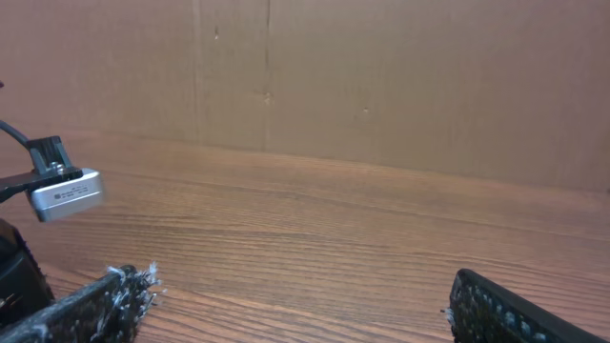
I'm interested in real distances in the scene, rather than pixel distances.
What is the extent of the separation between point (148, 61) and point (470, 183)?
669mm

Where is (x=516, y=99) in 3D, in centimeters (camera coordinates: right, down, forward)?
(37.6, -12.4, 53.9)

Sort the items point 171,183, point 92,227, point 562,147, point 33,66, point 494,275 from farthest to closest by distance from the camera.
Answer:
1. point 33,66
2. point 562,147
3. point 171,183
4. point 92,227
5. point 494,275

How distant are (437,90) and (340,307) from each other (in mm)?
425

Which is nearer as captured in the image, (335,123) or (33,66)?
(335,123)

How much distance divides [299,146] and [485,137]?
35.3 centimetres

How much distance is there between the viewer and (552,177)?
0.58 metres

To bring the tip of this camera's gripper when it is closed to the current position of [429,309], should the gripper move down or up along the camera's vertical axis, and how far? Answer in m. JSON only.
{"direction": "down", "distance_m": 0.107}

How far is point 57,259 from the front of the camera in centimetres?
33.9

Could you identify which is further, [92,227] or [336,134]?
[336,134]

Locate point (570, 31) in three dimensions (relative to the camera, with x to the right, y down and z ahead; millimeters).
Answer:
(427, -220, 488)

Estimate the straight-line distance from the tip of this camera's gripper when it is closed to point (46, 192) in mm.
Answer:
204

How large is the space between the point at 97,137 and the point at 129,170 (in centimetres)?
20.1

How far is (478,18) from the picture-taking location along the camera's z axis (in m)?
0.50

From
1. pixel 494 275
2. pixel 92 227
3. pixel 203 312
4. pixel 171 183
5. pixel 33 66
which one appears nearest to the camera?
pixel 203 312

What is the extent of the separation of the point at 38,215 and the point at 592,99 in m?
0.76

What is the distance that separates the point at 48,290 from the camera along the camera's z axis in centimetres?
21.1

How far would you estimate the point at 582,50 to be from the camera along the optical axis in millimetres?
495

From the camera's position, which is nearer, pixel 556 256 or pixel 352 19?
pixel 556 256

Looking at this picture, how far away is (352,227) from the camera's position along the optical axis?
0.43 m

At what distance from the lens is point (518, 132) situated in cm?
56.0

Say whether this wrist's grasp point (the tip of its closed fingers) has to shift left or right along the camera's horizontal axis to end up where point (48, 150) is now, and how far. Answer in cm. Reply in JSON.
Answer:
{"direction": "left", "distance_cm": 18.8}

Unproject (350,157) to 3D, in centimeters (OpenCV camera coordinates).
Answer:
(9.7, -2.5, 62.9)

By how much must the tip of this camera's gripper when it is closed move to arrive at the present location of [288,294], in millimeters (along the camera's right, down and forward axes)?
(-14, 94, 222)

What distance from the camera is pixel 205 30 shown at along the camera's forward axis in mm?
575

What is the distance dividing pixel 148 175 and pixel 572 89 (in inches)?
28.97

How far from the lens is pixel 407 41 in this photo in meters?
0.53
